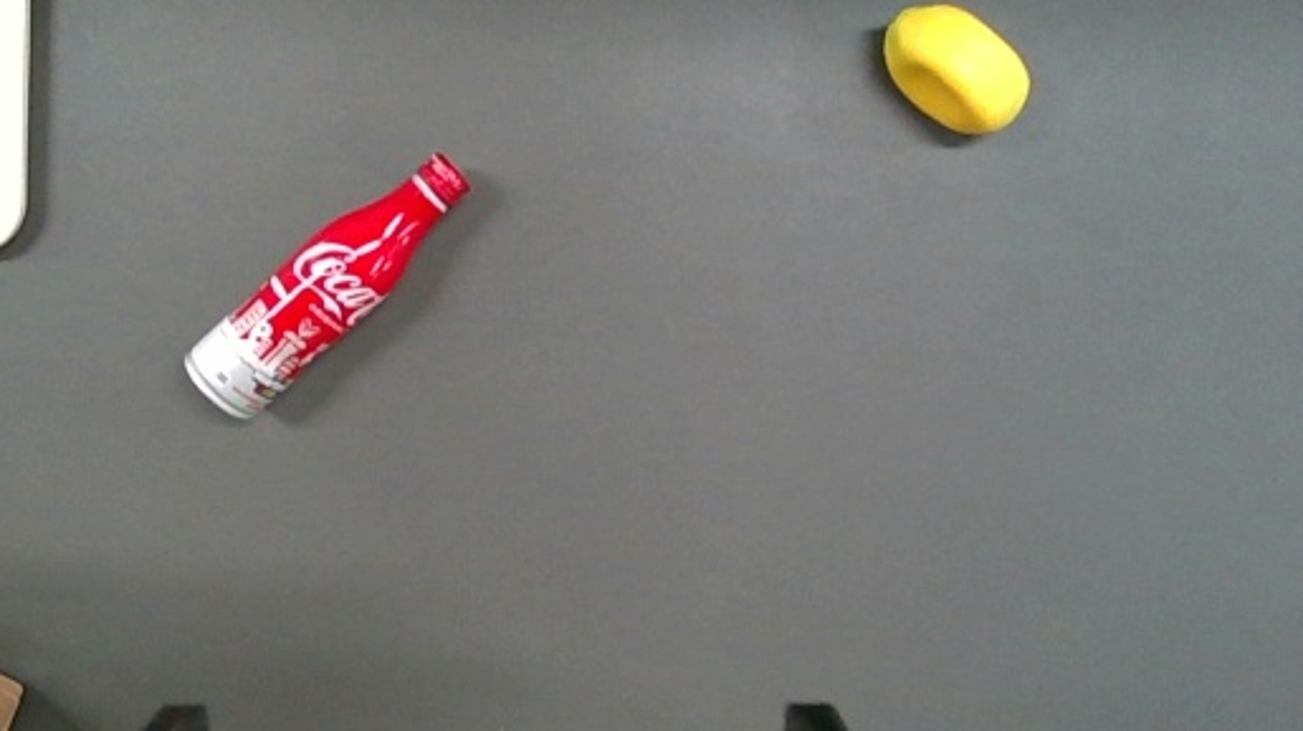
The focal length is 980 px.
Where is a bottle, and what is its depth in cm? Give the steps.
Location: (347, 266)
Edges: (209, 396), (457, 169)
Apparent size = sqrt((457 - 209)**2 + (396 - 169)**2) = 336 px
True size ~ 18.5 cm
Distance = focal length * true size / apparent size = 980 * 18.5 / 336 = 54.0 cm
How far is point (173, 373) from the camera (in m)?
0.587
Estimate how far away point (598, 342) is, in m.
0.583
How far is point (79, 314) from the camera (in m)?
0.584
